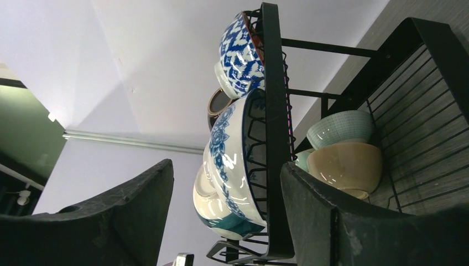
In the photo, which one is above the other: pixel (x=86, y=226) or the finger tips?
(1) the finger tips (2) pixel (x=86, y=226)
1

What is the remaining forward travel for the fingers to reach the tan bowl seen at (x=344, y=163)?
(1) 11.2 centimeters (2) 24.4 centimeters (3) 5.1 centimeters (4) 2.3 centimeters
1

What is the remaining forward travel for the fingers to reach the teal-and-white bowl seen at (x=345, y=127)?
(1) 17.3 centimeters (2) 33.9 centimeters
1

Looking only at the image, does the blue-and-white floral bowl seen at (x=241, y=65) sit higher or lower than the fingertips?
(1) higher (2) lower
1

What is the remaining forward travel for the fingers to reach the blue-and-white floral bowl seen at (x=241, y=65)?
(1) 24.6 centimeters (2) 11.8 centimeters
2

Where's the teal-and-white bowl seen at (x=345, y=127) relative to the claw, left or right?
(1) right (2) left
1

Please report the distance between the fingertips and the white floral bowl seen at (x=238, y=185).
2.0 centimeters

